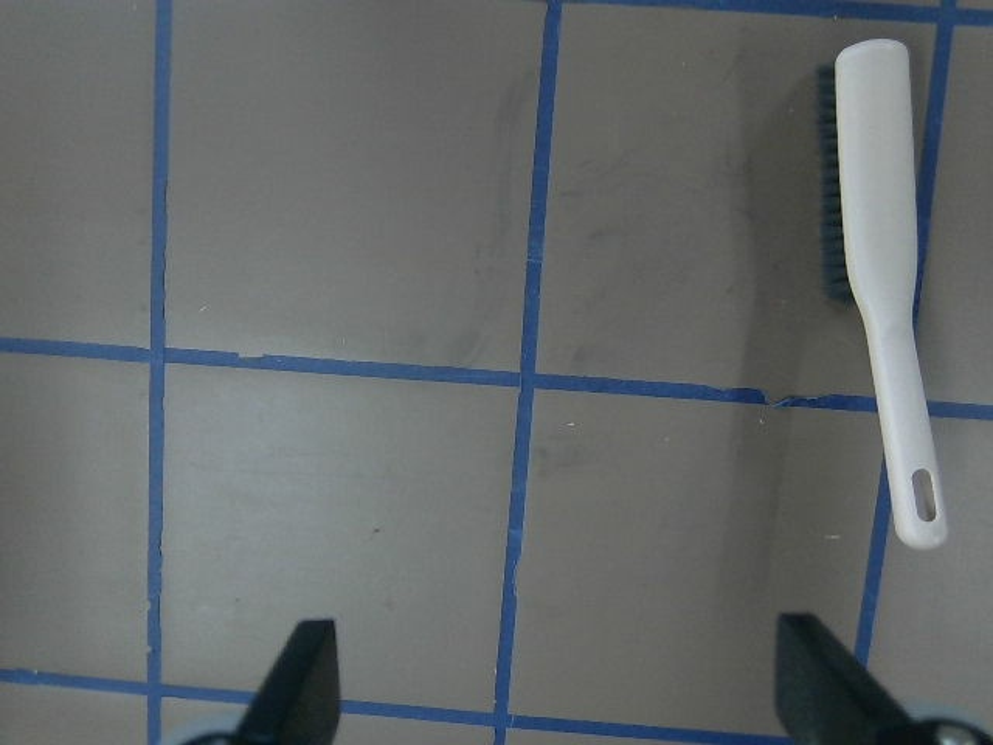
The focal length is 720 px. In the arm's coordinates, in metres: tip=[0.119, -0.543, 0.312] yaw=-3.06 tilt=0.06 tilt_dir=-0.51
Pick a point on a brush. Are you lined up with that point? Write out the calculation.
Brush: at (863, 93)
Going straight down, the gripper lands at: (542, 431)
Offset right in the image ≈ 0.175 m
Offset up in the image ≈ 0.192 m
Image right, in the arm's axes = (cos(yaw), sin(yaw)) = (cos(-3.06), sin(-3.06)) = (-0.997, -0.082)
Image up, in the arm's axes = (-sin(yaw), cos(yaw)) = (0.082, -0.997)
Move = offset right × image right + offset up × image up = 0.175 × (-0.997, -0.082) + 0.192 × (0.082, -0.997) = (-0.159, -0.206) m
Target = tip + move = (0.119, -0.543) + (-0.159, -0.206) = (-0.040, -0.749) m
Length of the move = √((-0.159)² + (-0.206)²) = 0.260 m
Lined up (within 0.02 m)? 0.260 ≥ 0.02, so no
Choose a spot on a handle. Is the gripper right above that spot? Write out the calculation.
Handle: at (908, 443)
Going straight down, the gripper lands at: (542, 431)
Offset right in the image ≈ 0.196 m
Offset up in the image ≈ 0.003 m
Image right, in the arm's axes = (cos(yaw), sin(yaw)) = (cos(-3.06), sin(-3.06)) = (-0.997, -0.082)
Image up, in the arm's axes = (-sin(yaw), cos(yaw)) = (0.082, -0.997)
Move = offset right × image right + offset up × image up = 0.196 × (-0.997, -0.082) + 0.003 × (0.082, -0.997) = (-0.195, -0.019) m
Target = tip + move = (0.119, -0.543) + (-0.195, -0.019) = (-0.076, -0.562) m
Length of the move = √((-0.195)² + (-0.019)²) = 0.196 m
Lined up (within 0.02 m)? 0.196 ≥ 0.02, so no
